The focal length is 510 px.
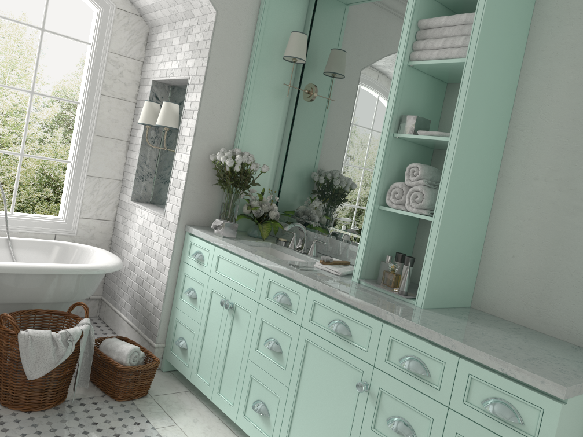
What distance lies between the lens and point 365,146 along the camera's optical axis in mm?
3554

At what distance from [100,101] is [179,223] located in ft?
4.94

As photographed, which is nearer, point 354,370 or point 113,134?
point 354,370

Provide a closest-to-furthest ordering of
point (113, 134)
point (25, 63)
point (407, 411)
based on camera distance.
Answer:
point (407, 411)
point (113, 134)
point (25, 63)

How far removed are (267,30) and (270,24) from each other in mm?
58

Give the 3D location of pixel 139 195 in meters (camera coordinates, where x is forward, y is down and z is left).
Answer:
(4.61, -0.21, 1.36)

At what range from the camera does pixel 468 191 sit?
2.63 meters

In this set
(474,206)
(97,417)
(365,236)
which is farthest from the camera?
(97,417)

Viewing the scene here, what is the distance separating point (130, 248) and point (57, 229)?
673mm

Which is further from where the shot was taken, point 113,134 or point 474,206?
point 113,134

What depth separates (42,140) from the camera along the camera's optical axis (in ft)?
29.3

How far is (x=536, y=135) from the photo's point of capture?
2.65 meters

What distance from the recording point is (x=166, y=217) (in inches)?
158

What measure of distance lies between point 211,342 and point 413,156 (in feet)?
5.93

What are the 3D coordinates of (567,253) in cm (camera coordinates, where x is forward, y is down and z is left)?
(249, 17, -133)

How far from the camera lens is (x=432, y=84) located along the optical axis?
3.00 metres

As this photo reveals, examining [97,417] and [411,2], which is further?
[97,417]

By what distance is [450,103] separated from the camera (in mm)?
3058

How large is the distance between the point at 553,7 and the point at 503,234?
121cm

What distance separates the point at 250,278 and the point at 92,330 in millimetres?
1093

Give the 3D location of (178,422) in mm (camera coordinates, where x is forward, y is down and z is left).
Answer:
(3291, 1284, 716)

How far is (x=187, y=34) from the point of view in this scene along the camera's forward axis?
13.3ft

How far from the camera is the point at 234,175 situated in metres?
3.84
